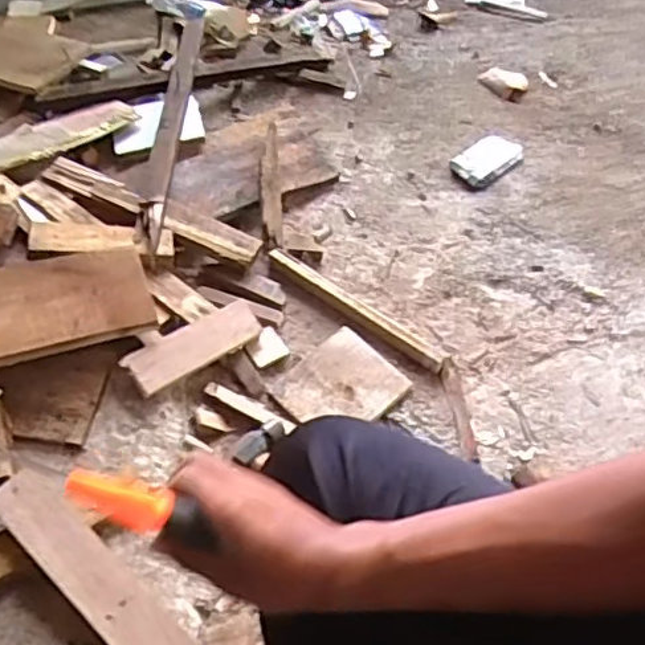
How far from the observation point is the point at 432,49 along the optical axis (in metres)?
1.36

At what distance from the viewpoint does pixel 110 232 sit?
0.93 m

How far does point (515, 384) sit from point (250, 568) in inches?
20.45

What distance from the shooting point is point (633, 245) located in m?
1.06

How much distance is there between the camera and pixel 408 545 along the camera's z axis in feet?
1.53

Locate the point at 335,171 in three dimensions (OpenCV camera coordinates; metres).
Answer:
(0.021, -0.235, 1.123)

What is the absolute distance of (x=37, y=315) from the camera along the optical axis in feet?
2.67

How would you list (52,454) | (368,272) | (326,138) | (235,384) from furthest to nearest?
(326,138), (368,272), (235,384), (52,454)

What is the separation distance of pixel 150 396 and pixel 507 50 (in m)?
0.97

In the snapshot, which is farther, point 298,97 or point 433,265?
point 298,97

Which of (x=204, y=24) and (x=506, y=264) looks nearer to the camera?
(x=506, y=264)

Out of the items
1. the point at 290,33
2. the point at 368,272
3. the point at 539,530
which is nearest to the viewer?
the point at 539,530

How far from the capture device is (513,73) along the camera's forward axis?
4.323ft

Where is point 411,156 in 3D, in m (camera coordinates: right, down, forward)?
(0.144, -0.269, 1.171)

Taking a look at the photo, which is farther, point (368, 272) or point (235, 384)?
point (368, 272)

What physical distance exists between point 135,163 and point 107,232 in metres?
0.16

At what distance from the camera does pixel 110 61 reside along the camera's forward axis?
1.21 meters

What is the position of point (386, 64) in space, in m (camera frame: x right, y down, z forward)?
(0.118, -0.476, 1.316)

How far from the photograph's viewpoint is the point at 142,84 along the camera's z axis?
3.787ft

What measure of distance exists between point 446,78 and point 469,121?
0.13 meters

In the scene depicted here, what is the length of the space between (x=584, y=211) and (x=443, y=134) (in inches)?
10.31

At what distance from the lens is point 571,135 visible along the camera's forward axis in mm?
1220

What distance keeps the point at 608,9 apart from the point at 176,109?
3.131 feet
